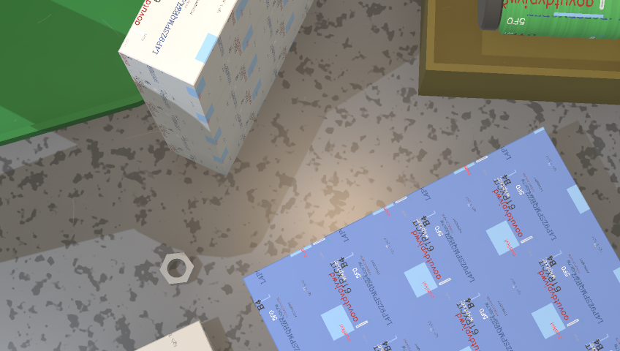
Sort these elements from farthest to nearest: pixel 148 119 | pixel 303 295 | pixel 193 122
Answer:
1. pixel 148 119
2. pixel 303 295
3. pixel 193 122

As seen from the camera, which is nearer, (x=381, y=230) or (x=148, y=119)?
(x=381, y=230)

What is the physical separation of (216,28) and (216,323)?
323 mm

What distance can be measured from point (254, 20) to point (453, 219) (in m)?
0.244

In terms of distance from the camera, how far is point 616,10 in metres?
0.971

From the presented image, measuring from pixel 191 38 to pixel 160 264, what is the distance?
302 mm

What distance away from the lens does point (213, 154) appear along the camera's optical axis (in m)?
0.943

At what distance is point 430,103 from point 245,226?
7.77 inches

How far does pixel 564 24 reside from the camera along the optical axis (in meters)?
0.982

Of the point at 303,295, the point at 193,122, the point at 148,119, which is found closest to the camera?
the point at 193,122

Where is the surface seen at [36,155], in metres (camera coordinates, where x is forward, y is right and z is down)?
(1.020, -0.241, -0.018)

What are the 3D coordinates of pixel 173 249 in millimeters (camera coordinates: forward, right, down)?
(1001, -118, 64)

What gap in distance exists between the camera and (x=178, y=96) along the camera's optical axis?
79.6cm

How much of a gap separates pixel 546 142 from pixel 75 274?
0.417m

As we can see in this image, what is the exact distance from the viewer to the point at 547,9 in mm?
973

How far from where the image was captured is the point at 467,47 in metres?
1.035

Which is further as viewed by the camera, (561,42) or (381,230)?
(561,42)

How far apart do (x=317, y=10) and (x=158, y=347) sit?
0.334 metres

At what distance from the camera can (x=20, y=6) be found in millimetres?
1046

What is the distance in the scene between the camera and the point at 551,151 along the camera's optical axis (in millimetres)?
962

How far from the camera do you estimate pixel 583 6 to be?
0.971 metres

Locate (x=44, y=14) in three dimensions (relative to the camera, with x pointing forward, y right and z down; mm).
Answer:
(1044, -240, -145)

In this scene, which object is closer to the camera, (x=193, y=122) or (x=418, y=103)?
(x=193, y=122)
